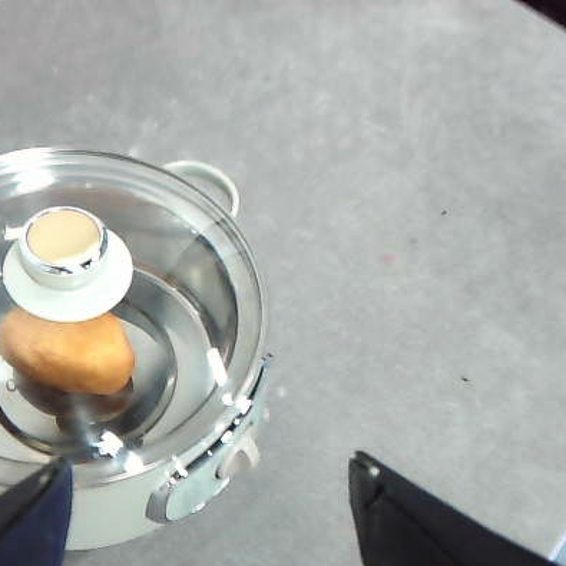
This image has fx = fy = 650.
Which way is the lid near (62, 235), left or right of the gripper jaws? Left.
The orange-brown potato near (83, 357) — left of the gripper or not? Yes.
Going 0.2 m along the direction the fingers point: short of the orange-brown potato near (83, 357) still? Yes.
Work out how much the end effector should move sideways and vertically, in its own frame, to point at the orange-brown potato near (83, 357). 8.2 cm to the left, 8.3 cm down.
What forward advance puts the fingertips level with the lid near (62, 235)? 22.9 cm.
